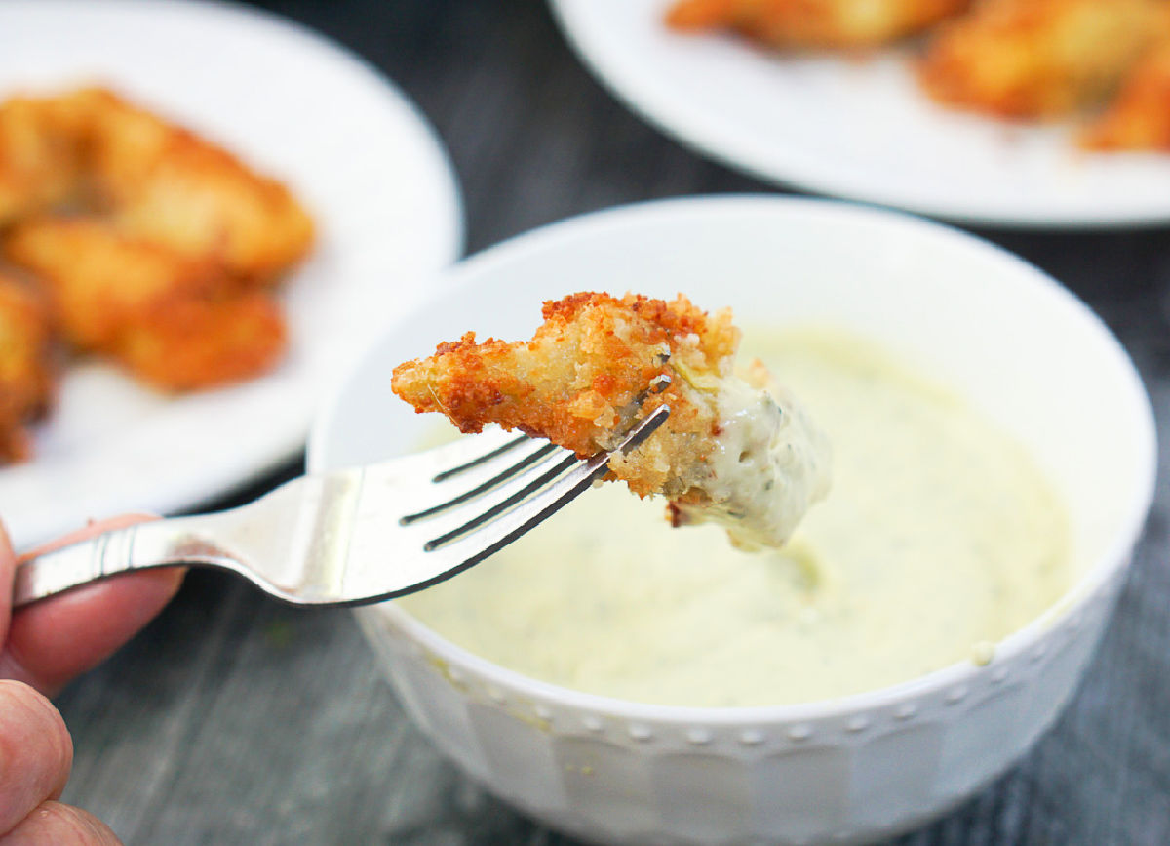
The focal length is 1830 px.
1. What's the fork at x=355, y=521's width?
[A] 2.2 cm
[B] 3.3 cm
A
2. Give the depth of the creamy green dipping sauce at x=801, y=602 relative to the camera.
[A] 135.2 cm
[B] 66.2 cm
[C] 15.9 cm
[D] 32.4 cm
D
